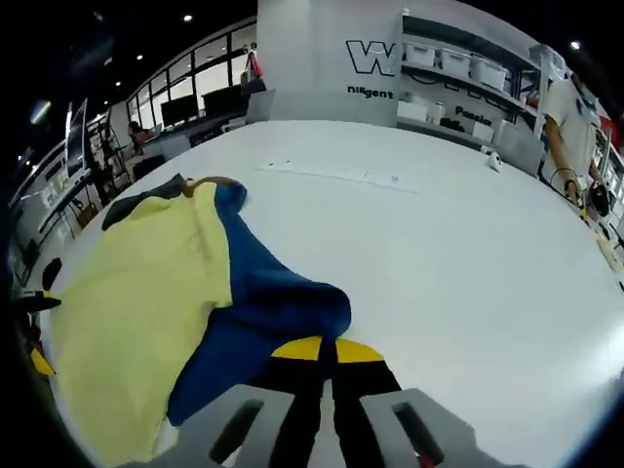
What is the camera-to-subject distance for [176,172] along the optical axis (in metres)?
0.408

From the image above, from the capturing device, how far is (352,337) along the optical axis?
13.3 centimetres

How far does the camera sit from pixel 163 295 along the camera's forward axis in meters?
0.146

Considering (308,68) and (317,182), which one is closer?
(317,182)

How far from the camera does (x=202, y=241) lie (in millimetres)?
193

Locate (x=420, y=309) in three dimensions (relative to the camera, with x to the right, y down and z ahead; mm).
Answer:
(78, 53, 147)

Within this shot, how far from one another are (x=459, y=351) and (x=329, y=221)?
0.608ft

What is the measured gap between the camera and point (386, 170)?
0.352m

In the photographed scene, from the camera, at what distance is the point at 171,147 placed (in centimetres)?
155.6

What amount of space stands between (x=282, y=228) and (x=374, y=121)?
2446mm

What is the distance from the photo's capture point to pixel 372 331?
0.136 m

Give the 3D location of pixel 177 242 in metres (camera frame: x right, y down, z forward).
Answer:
(-0.176, -0.002, 0.201)

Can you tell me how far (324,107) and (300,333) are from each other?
1.049m

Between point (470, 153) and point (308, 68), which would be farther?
point (308, 68)

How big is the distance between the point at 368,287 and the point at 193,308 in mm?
146

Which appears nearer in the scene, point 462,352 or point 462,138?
point 462,352

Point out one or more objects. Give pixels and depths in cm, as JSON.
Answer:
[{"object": "blue sleeve", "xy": [263, 302], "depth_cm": 13.4}]

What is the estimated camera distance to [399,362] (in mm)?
117
